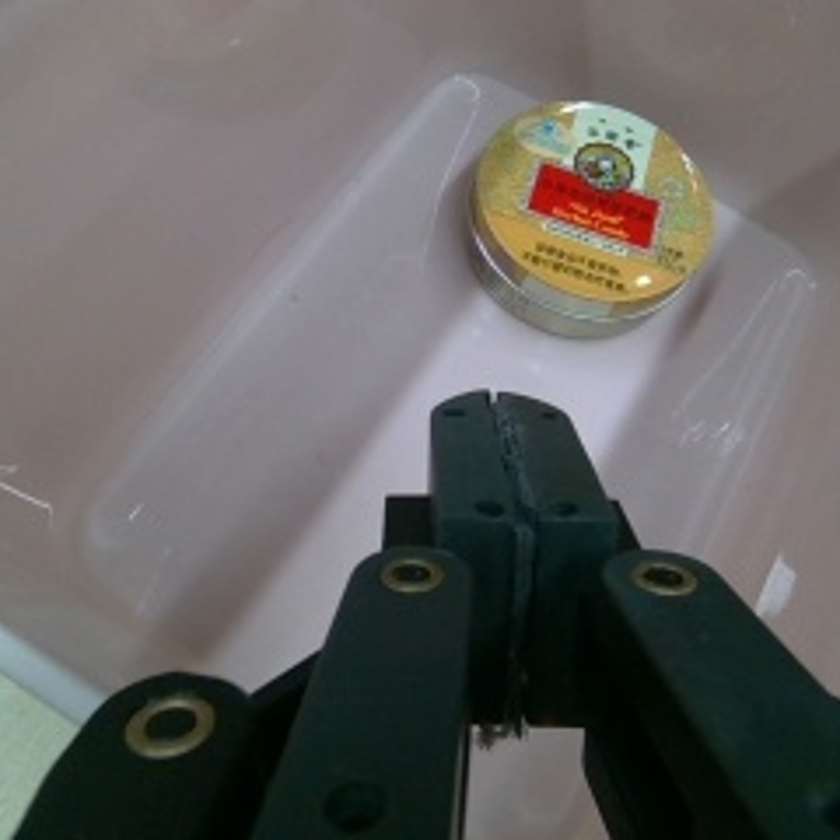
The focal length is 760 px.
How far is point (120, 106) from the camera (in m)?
0.14
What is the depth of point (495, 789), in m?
0.18
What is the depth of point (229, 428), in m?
0.20
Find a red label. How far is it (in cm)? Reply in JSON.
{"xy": [614, 215], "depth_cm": 21.1}
